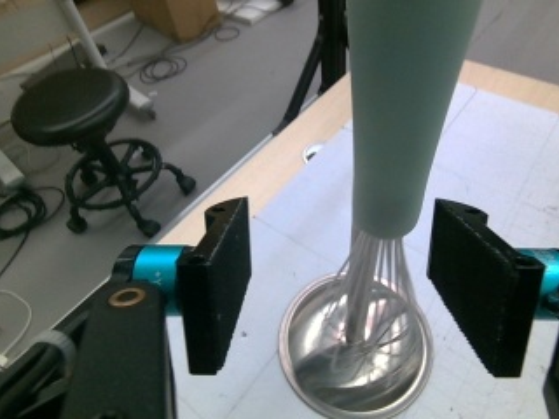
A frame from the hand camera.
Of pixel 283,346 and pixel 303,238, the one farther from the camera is pixel 303,238.
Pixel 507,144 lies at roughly 0.51 m from the camera.
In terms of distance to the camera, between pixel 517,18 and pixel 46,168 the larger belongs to pixel 517,18.
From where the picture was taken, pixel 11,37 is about 1.61 m away.
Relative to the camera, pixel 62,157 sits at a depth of 1.67 m.
